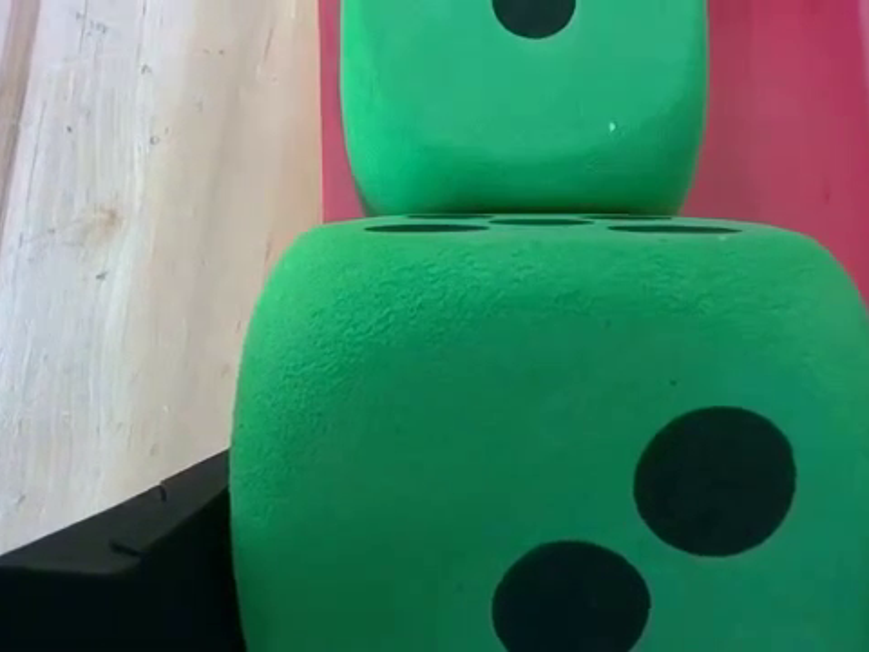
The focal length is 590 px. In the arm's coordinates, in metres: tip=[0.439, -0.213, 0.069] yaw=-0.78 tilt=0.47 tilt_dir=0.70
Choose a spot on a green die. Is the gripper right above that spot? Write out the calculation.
Green die: at (567, 442)
Where the gripper would land: (540, 433)
Gap right in the picture ≈ -0.004 m
Gap up in the picture ≈ 0.002 m
Picture right, in the arm's axes = (cos(yaw), sin(yaw)) = (cos(-0.78), sin(-0.78)) = (0.711, -0.703)
Picture up, in the arm's axes = (-sin(yaw), cos(yaw)) = (0.703, 0.711)
Move = gap right × picture right + gap up × picture up = -0.004 × (0.711, -0.703) + 0.002 × (0.703, 0.711) = (-0.001, 0.004) m
Target = tip + move = (0.439, -0.213) + (-0.001, 0.004) = (0.438, -0.209) m
Length of the move = √((-0.001)² + 0.004²) = 0.004 m
Lined up (within 0.02 m)? 0.004 < 0.02, so yes
